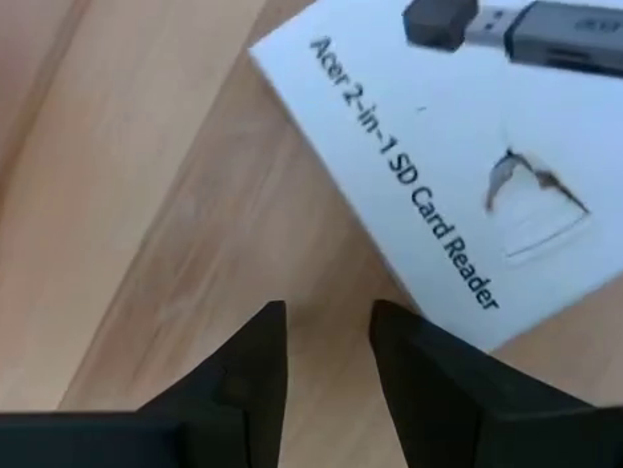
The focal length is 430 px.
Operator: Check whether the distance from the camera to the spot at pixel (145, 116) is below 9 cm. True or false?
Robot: false
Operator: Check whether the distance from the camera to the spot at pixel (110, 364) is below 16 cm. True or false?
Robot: true
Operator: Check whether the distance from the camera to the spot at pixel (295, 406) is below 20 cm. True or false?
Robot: true
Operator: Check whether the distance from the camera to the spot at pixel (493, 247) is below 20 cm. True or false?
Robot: true
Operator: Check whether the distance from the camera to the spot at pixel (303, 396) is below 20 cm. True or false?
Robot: true
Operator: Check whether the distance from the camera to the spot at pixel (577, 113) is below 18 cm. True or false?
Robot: true
